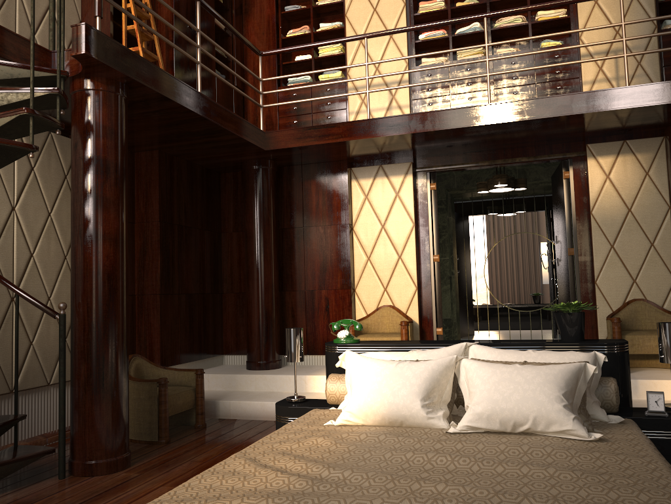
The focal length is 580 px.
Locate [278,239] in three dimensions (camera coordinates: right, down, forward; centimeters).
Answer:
(-55, -12, 567)

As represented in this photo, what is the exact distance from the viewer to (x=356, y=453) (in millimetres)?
1997

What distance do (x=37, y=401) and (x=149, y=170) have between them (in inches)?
80.0

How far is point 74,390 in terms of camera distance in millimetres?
3193

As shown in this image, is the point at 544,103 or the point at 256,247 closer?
the point at 544,103

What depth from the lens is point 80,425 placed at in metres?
3.15

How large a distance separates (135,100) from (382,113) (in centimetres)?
253

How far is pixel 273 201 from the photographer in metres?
5.43

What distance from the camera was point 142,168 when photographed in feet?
16.2

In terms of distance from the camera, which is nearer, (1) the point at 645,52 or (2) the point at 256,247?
(1) the point at 645,52

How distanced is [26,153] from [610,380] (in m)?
2.88

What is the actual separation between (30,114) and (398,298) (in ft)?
11.5

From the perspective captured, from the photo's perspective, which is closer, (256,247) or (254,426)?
(254,426)

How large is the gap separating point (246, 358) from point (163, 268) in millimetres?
1369

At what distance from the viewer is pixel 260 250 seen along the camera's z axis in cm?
531

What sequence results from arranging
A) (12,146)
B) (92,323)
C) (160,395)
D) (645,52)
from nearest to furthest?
(12,146) < (92,323) < (160,395) < (645,52)

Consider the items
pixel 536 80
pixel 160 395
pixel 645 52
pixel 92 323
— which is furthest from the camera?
pixel 536 80

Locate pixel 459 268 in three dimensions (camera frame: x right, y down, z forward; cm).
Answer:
(151, 20, 710)

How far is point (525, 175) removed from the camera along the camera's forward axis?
261 inches

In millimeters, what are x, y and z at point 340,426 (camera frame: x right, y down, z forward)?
(20, 725, 2423)

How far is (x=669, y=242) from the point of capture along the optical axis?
185 inches

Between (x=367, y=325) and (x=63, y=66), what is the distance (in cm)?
319

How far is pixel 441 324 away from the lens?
5.40 m
